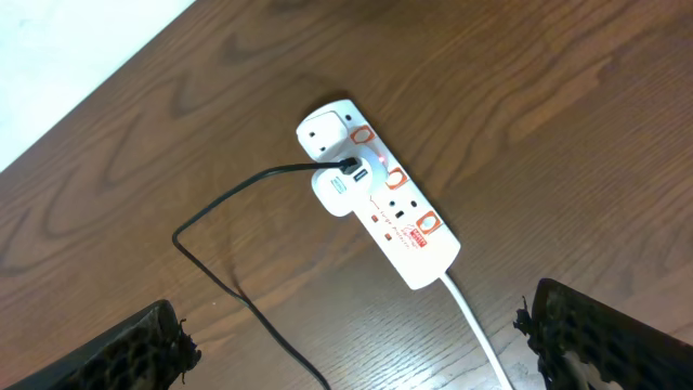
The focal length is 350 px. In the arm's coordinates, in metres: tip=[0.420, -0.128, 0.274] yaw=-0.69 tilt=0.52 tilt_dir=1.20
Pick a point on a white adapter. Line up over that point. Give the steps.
White adapter: pixel (371, 190)
Going straight down, the gripper lands at: (390, 244)
Error right in the image ≈ -0.016 m
Error up in the image ≈ 0.053 m
Image right, in the arm's axes = (cos(yaw), sin(yaw)) = (cos(-0.69), sin(-0.69)) = (0.771, -0.637)
Image up, in the arm's axes = (-sin(yaw), cos(yaw)) = (0.637, 0.771)
Move = error right × image right + error up × image up = -0.016 × (0.771, -0.637) + 0.053 × (0.637, 0.771) = (0.021, 0.051) m
Goal = tip + move = (0.420, -0.128) + (0.021, 0.051) = (0.441, -0.077) m
Distance to move = √(0.021² + 0.051²) = 0.055 m
Lined up to begin with (within 0.02 m)? 0.055 ≥ 0.02, so no
